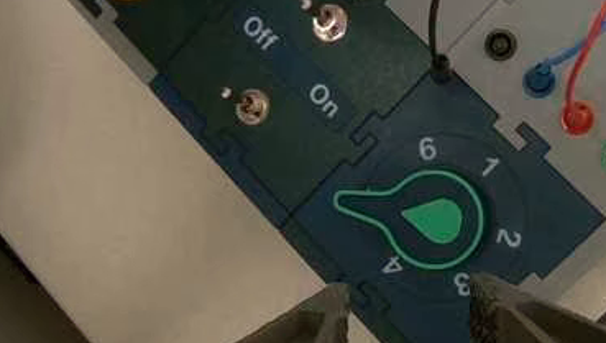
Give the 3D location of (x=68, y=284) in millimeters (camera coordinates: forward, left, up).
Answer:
(481, 155, -76)

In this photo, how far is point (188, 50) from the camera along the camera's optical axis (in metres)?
0.351

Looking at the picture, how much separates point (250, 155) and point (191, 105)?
0.040 m

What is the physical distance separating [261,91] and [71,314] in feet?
0.782

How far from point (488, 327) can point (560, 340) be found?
2.2 centimetres

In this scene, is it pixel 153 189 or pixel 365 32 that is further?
pixel 153 189

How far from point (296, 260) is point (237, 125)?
11.4 cm

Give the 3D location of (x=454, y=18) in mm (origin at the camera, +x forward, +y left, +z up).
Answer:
(306, -68, 68)

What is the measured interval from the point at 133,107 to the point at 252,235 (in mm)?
116

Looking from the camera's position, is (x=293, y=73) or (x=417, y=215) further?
(x=293, y=73)

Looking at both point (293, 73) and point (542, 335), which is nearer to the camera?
point (542, 335)

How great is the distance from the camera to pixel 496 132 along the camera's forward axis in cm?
29.9

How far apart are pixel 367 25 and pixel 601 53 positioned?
10.4 centimetres

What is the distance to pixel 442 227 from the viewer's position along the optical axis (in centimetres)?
28.6

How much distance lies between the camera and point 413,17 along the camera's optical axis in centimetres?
31.2

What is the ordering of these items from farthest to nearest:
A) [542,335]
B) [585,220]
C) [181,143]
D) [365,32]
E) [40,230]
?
[40,230] → [181,143] → [365,32] → [585,220] → [542,335]

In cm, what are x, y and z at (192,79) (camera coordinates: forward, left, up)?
(35.0, 5.3, 4.5)

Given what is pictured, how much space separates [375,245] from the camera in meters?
0.316

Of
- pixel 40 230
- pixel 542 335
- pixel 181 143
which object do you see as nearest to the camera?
pixel 542 335

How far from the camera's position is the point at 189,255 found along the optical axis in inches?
17.61

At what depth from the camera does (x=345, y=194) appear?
0.303 m

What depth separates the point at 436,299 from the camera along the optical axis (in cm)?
30.6

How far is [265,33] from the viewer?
337 mm
